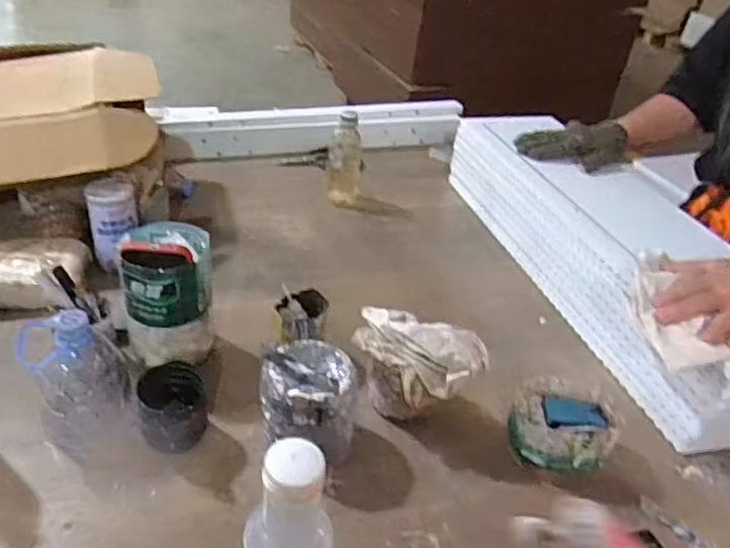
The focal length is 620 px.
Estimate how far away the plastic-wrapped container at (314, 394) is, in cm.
64.6
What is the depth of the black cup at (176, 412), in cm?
64.7
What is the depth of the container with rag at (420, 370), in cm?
69.2
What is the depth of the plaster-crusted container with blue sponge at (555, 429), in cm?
67.0
